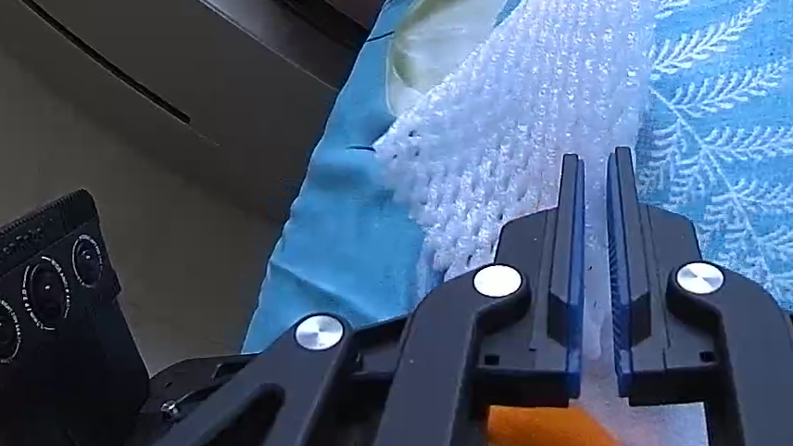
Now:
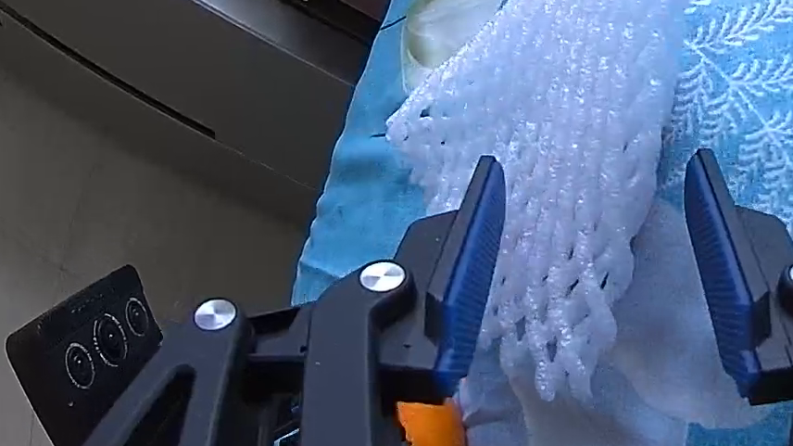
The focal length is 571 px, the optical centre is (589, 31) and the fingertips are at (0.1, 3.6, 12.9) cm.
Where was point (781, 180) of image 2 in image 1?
[741, 242]
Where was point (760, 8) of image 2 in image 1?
[736, 78]
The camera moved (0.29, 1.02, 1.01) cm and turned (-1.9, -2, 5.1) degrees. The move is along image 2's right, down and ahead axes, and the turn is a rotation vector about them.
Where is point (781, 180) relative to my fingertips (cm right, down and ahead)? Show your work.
Same point in image 1: (741, 242)
Lens distortion: too large to triangulate
Depth ≈ 11.8 cm
Right of the camera ≈ 4.2 cm
Down from the camera ≈ 3.3 cm
Offset = (right, down, depth) - fingertips = (4.2, 3.3, 11.8) - (0.1, 3.6, 12.9) = (4.1, -0.3, -1.1) cm
Between the fingers? maybe
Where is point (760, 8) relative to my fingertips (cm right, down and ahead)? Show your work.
Same point in image 1: (736, 78)
Lens distortion: small
With the camera's turn undone = (736, 78) rotated by (1.9, 2, -5.1) degrees = (760, 45)
Disparity in y = 45 - 8 = 37 px
Pixels from centre = 45 - 31 = 14 px
Depth = (focal length · move down - pixels from centre · move ahead) / disparity = (571 · 1.02 - 14 · 1.01) / 37 = (582.42 - 14.14) / 37 = 568.28 / 37 = 15.4 cm
Right of the camera ≈ 4.8 cm
Down from the camera ≈ -0.6 cm
Offset = (right, down, depth) - fingertips = (4.8, -0.6, 15.4) - (0.1, 3.6, 12.9) = (4.7, -4.2, 2.5) cm
Between the fingers? no
